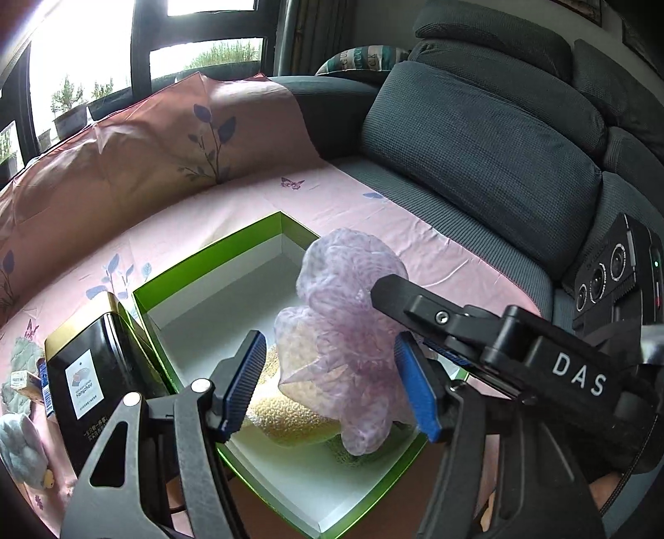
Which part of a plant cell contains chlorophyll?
The chloroplasts
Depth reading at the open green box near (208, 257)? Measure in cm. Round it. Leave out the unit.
25
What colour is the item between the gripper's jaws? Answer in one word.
Purple
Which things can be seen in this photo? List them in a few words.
Gripper, boxes, crinkled ball, patterned cloth, sofa, cushions, windows, plants
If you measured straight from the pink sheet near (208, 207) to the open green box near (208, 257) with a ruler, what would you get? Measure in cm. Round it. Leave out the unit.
20
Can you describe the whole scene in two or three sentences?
A black gripper with blue pads is over an open green-edged box with a white interior, with a crinkled, pale purple ball-like item between its jaws. The box rests on a pink cloth with a leaf and butterfly pattern, beside a black box and a soft blue-grey item. Behind them are a dark cushioned sofa and windows with plants outside.
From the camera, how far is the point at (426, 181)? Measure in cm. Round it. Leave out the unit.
57
